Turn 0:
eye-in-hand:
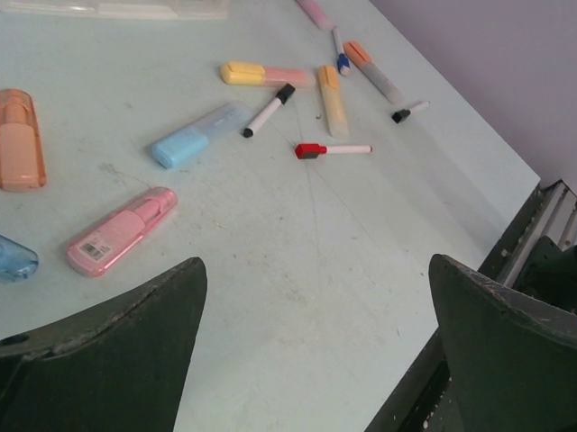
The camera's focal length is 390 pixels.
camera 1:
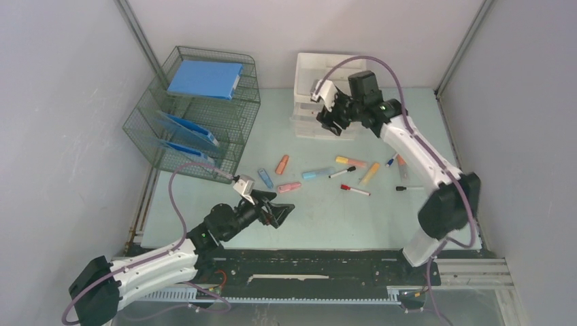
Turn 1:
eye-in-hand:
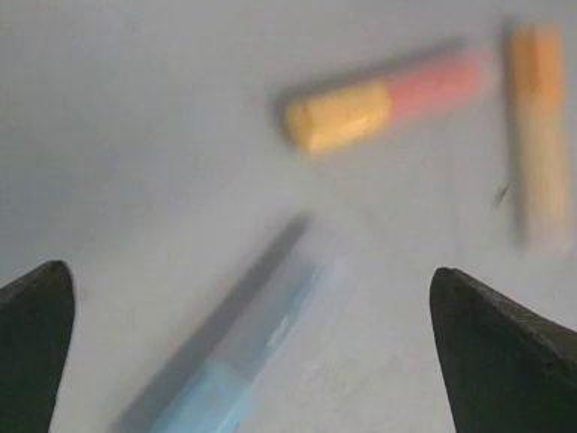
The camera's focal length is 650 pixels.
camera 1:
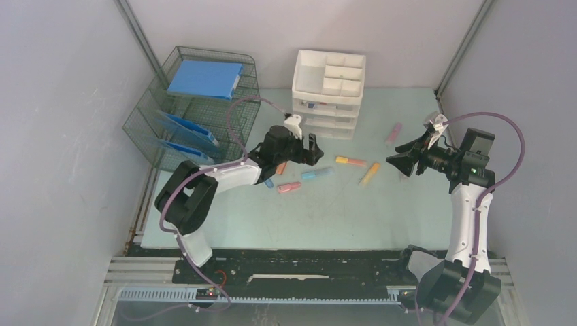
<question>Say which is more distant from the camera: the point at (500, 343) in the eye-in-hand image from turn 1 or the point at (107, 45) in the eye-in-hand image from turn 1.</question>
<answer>point at (107, 45) in the eye-in-hand image from turn 1</answer>
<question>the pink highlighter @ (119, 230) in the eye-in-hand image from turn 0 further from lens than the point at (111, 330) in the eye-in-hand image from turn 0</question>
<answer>yep</answer>
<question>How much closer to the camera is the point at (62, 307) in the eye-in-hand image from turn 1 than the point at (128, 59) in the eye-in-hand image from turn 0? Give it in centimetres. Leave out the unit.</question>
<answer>23.2</answer>
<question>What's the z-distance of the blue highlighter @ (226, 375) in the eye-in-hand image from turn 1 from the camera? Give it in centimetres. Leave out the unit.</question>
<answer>23.4</answer>
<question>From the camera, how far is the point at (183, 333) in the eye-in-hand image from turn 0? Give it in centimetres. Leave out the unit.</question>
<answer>12.7</answer>
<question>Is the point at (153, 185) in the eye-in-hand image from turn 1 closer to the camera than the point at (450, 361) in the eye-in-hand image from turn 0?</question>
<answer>nope</answer>
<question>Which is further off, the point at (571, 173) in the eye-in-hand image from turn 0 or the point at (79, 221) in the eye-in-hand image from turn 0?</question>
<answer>point at (571, 173) in the eye-in-hand image from turn 0</answer>
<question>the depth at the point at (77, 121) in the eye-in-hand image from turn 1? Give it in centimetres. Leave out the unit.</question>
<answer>24.7</answer>
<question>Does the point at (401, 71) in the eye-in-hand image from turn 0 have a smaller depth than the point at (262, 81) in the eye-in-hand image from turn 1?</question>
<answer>nope</answer>
